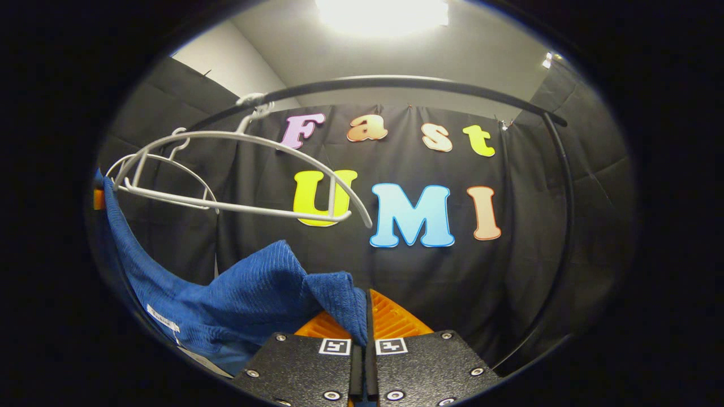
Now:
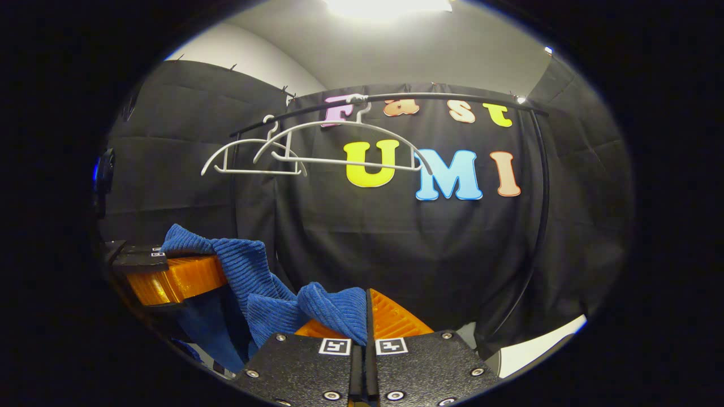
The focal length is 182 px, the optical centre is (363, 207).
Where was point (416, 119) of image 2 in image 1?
[382, 146]
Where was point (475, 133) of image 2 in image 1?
[451, 164]
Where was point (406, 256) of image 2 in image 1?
hidden
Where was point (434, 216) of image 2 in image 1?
[391, 267]
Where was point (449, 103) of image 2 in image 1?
[423, 127]
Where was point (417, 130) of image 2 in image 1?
[381, 159]
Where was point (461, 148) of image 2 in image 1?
[432, 183]
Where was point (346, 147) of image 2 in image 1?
[297, 176]
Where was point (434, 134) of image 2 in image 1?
[400, 165]
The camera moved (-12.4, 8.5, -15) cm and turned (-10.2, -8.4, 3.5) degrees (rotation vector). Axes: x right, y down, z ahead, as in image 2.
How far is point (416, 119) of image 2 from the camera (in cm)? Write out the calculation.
Match in image 1: (382, 146)
Lens distortion: too large to triangulate
Depth by eye: about 93.7 cm
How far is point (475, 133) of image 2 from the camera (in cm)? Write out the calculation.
Match in image 1: (451, 164)
Lens distortion: too large to triangulate
Depth by eye: about 84.3 cm
